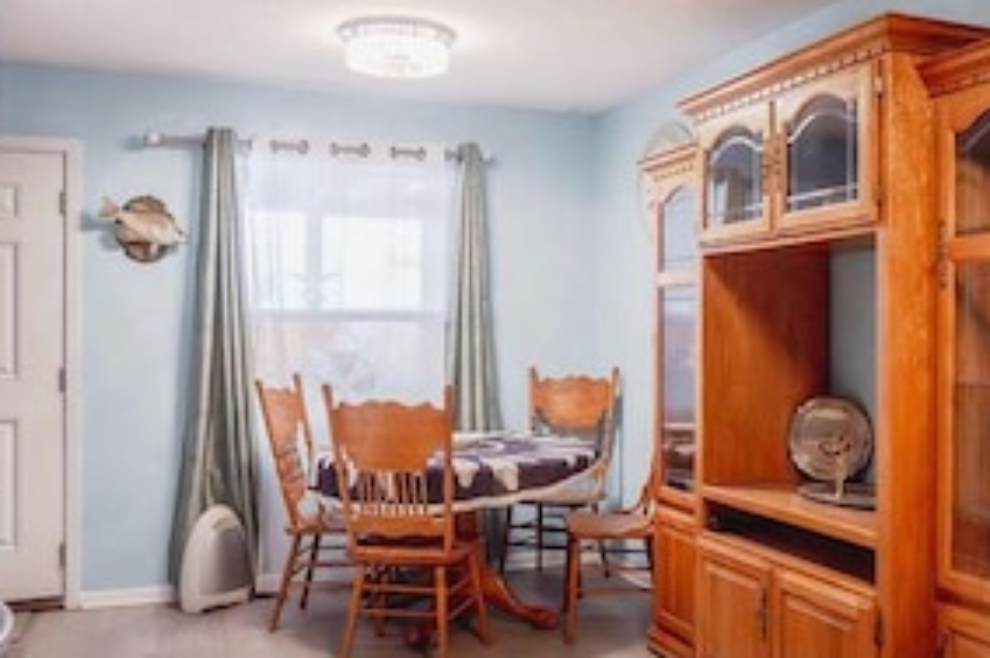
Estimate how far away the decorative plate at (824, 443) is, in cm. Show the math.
Endpoints: (829, 395), (830, 503)
True size ~ 36.4 cm
Size in pixels = sqrt((830 - 829)**2 + (503 - 395)**2) = 108 px
Focal length ~ 1040 px
Distance from the camera = focal length * true size / size in pixels = 1040 * 36.4 / 108 = 350.5 cm
